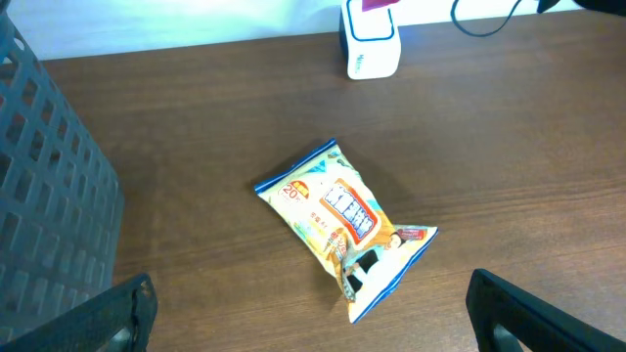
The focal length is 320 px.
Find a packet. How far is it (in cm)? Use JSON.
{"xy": [366, 249], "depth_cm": 36.0}
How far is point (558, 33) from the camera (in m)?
0.656
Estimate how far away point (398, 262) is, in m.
0.346
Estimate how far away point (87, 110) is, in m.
0.511
